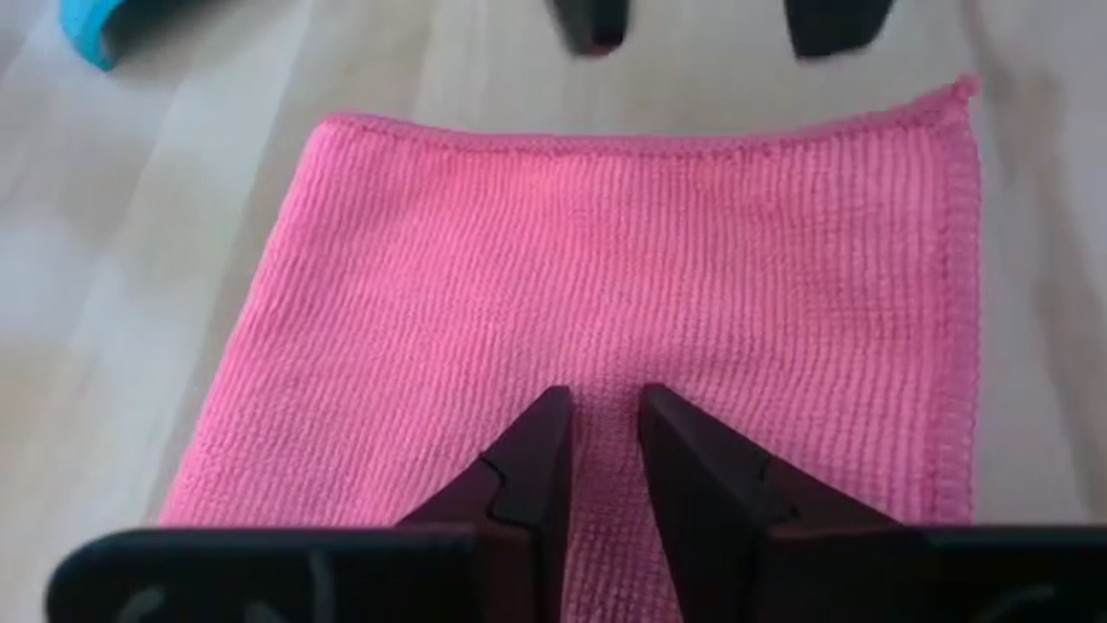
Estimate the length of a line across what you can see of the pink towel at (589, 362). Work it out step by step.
True size: about 15.9 cm
Edge pixels: (215, 383), (978, 342)
Size in pixels = sqrt((978 - 215)^2 + (383 - 342)^2) = 764 px
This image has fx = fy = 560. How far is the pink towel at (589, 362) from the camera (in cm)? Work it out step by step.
Distance = focal length * true size / size in pixels = 560 * 15.9 / 764 = 11.7 cm
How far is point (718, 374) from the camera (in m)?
0.110
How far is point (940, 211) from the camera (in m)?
0.111
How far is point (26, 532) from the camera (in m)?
0.136
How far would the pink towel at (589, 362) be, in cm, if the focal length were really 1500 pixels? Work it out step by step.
Distance = focal length * true size / size in pixels = 1500 * 15.9 / 764 = 31.2 cm
